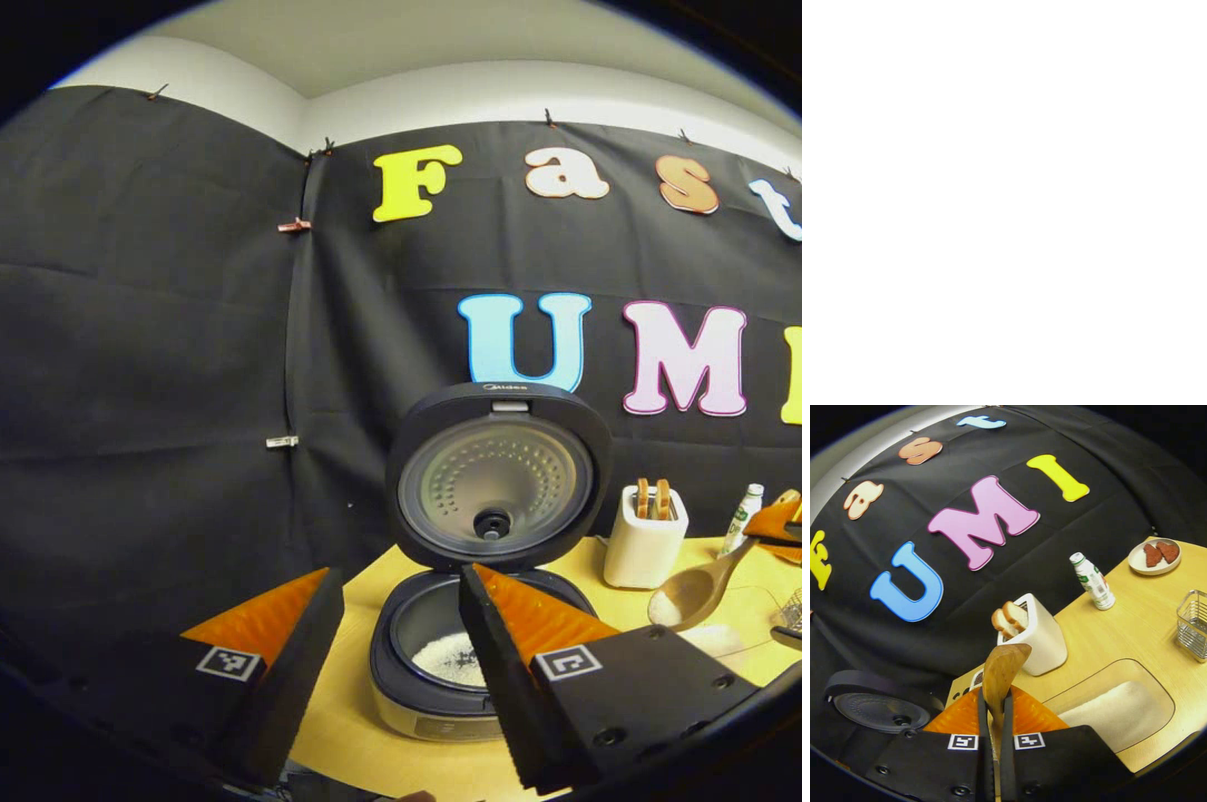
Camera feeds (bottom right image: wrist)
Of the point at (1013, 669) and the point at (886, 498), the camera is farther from the point at (886, 498).
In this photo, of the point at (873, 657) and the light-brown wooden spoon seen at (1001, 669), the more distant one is the point at (873, 657).
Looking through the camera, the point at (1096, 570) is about 43.6 centimetres away.
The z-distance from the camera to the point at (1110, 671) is 31.8 centimetres.
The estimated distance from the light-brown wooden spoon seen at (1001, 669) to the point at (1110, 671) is 33.2 centimetres.
